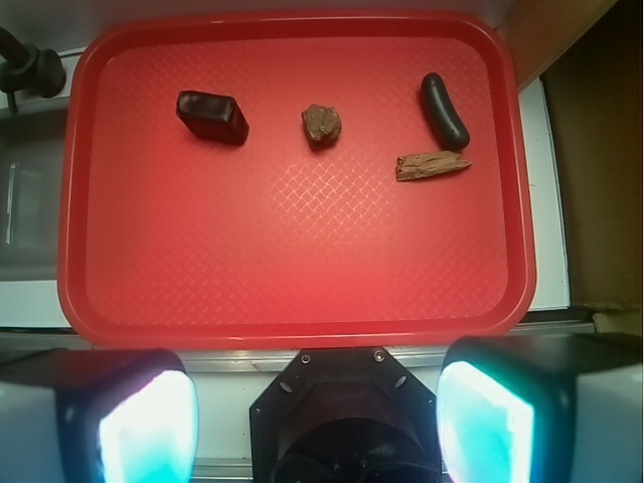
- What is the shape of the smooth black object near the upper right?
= It is elongated and slightly curved, with rounded ends.
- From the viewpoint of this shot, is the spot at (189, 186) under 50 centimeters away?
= Yes
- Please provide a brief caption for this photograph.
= Small objects on a tray
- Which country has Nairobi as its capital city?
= Nairobi is the capital city of Kenya.
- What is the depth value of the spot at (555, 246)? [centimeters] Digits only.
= 29.8
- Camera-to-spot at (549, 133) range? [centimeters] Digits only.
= 30.9
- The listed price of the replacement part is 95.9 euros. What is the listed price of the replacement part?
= The listed price of the replacement part is 95.9 euros.
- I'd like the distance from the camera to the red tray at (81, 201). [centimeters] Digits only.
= 28.9
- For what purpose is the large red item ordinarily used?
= Carrying or serving food
